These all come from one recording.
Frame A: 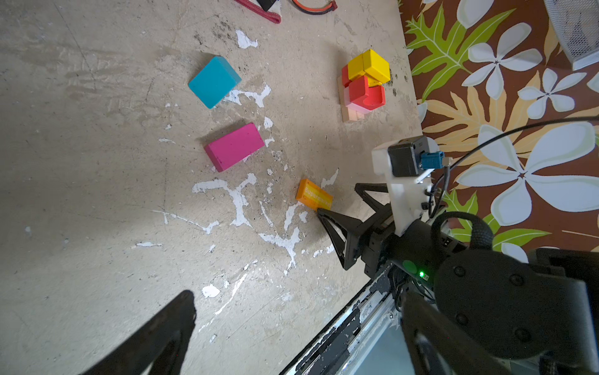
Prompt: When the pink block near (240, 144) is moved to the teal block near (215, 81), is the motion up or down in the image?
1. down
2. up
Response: 2

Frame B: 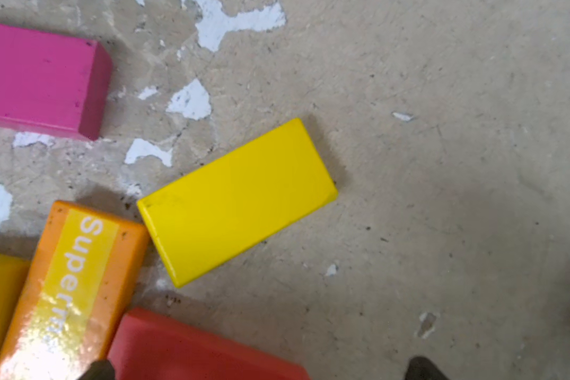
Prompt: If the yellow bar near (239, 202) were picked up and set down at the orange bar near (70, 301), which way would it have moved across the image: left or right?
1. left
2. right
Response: 1

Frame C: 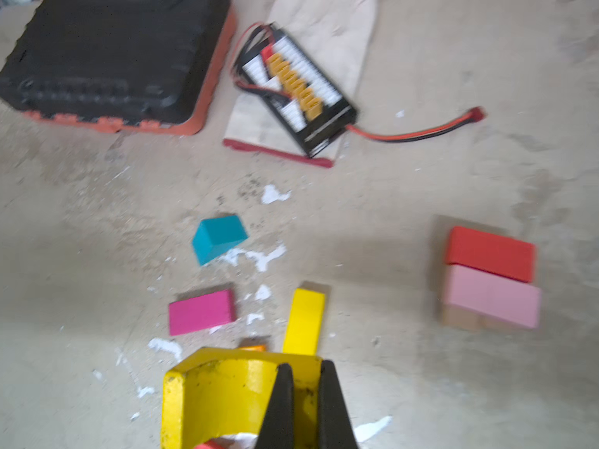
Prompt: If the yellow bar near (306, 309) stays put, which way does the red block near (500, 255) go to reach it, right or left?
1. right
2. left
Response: 2

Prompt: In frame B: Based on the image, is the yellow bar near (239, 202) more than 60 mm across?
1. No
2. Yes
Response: 1

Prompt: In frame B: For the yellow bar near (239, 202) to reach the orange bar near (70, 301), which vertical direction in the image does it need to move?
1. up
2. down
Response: 2

